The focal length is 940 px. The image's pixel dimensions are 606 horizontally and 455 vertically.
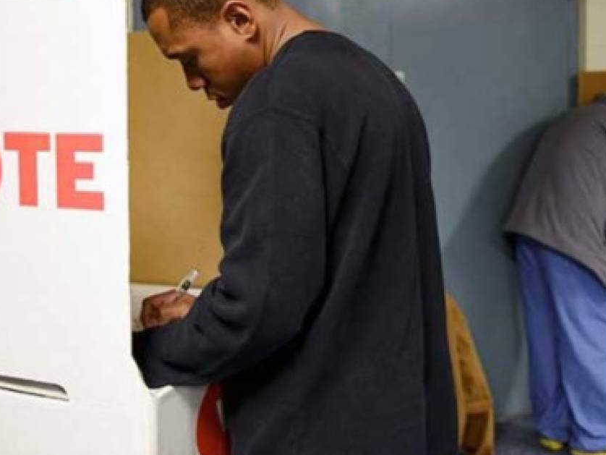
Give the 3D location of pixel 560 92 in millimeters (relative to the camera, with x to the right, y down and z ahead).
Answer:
(1012, -528, 3724)

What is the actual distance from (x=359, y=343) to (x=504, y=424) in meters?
2.62

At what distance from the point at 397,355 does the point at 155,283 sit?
2.23ft

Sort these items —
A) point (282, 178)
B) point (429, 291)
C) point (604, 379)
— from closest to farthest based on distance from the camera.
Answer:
point (282, 178) → point (429, 291) → point (604, 379)

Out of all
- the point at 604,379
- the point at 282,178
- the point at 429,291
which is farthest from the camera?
the point at 604,379

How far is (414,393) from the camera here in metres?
1.29

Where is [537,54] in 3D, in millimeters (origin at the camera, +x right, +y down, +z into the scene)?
(904, -666, 3651)

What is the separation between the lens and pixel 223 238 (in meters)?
1.19

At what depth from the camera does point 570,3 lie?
3.73 m

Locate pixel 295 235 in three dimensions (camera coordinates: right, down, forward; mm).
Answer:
(-9, 10, 1145)

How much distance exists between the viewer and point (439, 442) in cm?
141

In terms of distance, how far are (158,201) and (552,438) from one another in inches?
83.7

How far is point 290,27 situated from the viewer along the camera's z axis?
1329 millimetres

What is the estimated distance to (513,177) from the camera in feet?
11.9

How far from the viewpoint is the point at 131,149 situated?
1.87 meters

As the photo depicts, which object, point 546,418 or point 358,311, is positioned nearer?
point 358,311

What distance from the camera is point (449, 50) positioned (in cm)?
342

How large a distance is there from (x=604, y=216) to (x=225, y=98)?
217 centimetres

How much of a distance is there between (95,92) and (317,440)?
0.53m

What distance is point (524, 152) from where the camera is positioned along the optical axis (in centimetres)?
365

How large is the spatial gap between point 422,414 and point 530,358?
2.26m

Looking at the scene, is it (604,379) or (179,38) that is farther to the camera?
(604,379)

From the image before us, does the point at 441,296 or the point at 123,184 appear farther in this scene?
the point at 441,296
